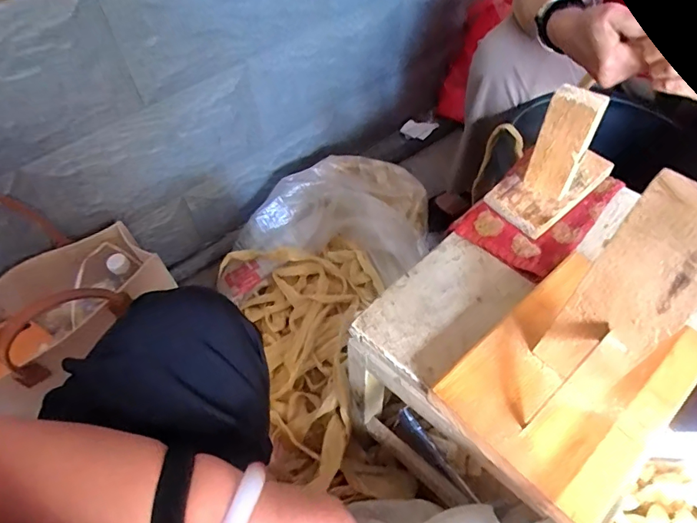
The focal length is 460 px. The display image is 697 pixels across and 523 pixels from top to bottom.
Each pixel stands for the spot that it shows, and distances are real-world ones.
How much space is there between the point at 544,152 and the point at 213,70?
0.574m

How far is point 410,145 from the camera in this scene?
1258 mm

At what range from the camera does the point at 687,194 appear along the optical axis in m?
0.226

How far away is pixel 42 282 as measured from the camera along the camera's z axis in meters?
0.721

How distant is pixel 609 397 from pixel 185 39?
0.719 m

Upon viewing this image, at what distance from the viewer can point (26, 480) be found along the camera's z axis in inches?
11.10

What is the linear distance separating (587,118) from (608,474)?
298 millimetres

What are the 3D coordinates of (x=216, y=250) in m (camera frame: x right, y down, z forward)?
(-0.298, -0.025, 1.038)

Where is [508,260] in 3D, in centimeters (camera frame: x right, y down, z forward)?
(16.5, -0.1, 47.2)

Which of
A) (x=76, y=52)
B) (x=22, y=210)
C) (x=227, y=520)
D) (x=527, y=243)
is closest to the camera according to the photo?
(x=227, y=520)

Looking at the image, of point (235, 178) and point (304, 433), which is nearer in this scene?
point (304, 433)

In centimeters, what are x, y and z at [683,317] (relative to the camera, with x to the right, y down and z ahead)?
(19.0, 3.2, 26.0)

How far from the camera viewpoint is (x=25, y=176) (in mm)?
689

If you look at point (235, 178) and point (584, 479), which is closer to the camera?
point (584, 479)

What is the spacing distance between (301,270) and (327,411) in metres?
0.293

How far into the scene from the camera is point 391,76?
3.586ft

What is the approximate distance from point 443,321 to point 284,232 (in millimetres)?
567

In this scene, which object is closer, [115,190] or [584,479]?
[584,479]

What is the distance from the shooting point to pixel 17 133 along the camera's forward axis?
635mm

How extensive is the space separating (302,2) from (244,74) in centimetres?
16.4

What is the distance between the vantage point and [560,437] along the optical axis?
13.56 inches

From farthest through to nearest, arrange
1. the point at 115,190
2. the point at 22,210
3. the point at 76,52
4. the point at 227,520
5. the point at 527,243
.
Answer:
the point at 115,190
the point at 22,210
the point at 76,52
the point at 527,243
the point at 227,520

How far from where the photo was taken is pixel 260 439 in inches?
16.56
